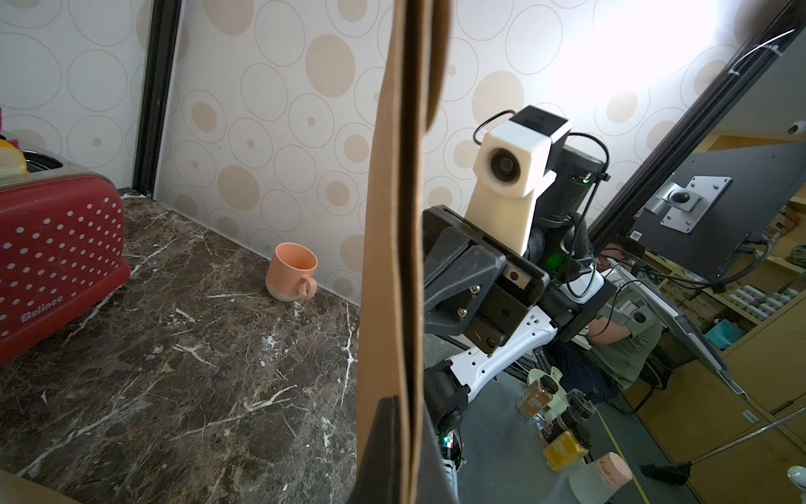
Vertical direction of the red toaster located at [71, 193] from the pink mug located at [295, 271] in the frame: up
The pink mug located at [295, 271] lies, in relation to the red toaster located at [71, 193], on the right side of it in the image.
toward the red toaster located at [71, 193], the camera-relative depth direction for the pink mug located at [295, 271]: closer
